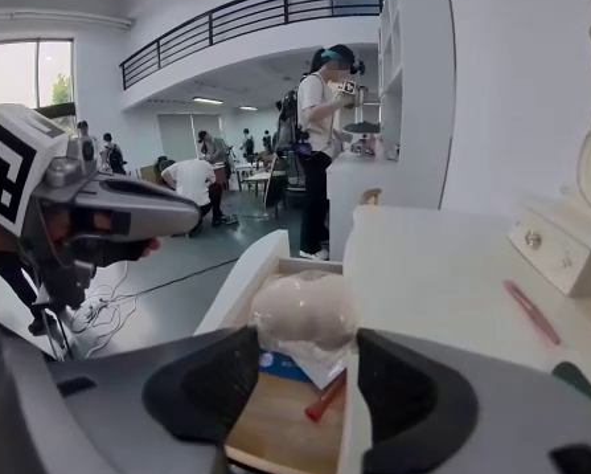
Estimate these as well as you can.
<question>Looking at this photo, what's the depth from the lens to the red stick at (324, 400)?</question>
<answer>21.2 cm</answer>
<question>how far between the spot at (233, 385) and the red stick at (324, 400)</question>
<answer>21.2 cm</answer>
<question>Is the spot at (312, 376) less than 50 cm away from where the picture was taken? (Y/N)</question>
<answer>Y</answer>
